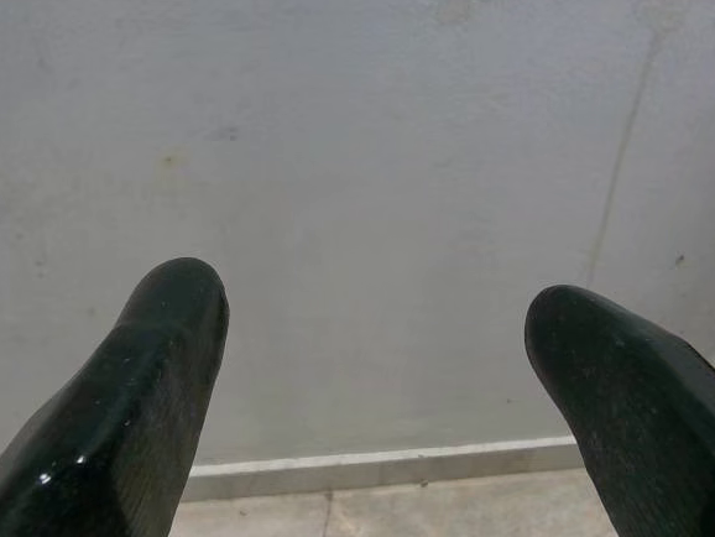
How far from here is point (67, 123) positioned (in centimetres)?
51.2

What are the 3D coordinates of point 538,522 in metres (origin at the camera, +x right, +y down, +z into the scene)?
(0.310, 0.436, 0.843)

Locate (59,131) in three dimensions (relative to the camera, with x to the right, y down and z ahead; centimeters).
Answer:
(-31.0, -14.2, 51.6)

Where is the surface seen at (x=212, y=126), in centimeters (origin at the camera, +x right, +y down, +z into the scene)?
(-15.5, -15.0, 53.1)

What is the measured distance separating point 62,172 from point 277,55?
26.9 cm

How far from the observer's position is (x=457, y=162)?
22.85 inches

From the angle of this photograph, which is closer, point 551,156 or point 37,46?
point 37,46

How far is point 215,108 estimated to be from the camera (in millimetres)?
520

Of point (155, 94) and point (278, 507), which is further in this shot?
point (278, 507)

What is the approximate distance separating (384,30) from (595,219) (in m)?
0.36

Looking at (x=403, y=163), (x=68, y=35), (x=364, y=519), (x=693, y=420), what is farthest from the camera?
(x=364, y=519)

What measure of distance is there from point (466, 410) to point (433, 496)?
19.1 cm

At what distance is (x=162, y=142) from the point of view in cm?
53.4

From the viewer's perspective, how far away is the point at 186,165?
55.1cm

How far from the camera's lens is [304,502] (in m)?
0.88

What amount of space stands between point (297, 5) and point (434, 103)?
0.557 ft

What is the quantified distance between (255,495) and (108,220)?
1.862 feet

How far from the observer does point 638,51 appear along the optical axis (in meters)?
0.54

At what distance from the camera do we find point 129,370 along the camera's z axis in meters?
0.06

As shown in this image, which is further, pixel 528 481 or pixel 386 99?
pixel 528 481

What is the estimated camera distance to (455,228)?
630 mm

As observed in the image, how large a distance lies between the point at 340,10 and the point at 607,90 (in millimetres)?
306

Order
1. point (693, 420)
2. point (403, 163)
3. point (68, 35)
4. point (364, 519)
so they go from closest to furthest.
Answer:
point (693, 420), point (68, 35), point (403, 163), point (364, 519)
